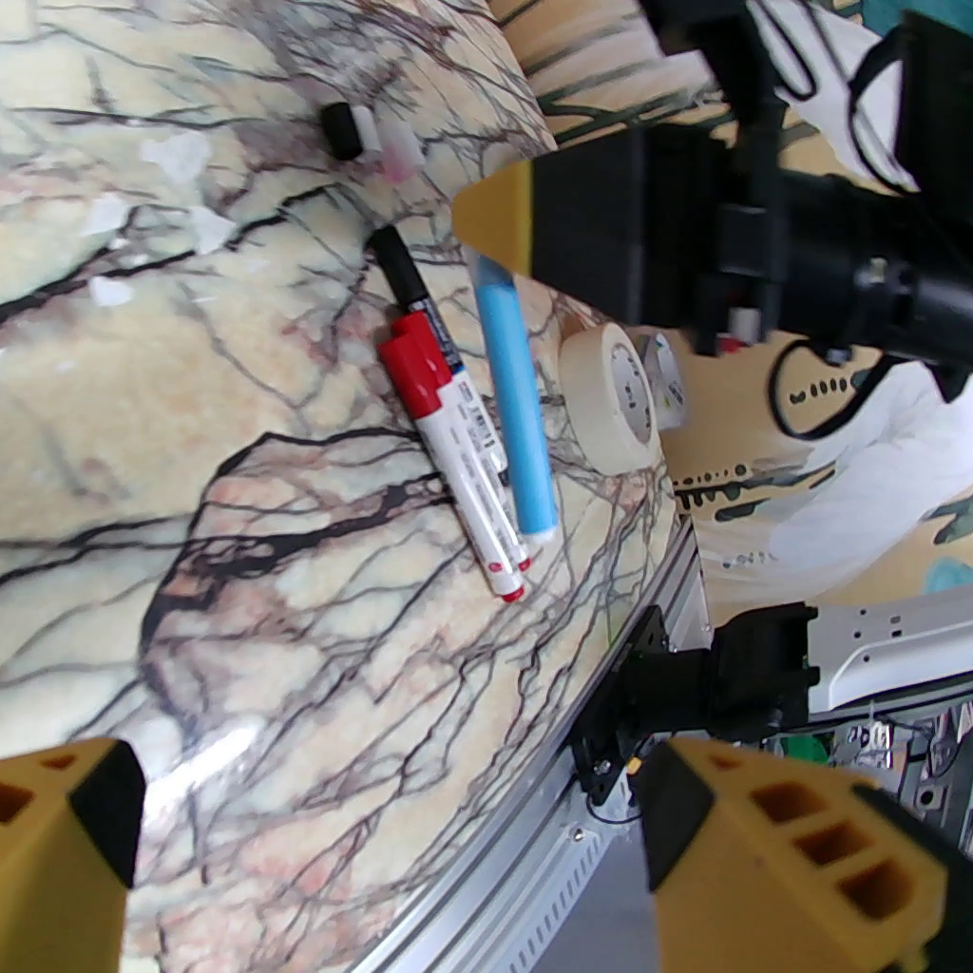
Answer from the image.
Is it false that the blue pen at (517,408) is closer to the camera than the tape roll at (610,393)?
Answer:
no
Which of the tape roll at (610,393) or the blue pen at (517,408) could the wrist camera touch with a longer straight move?
Answer:
the tape roll
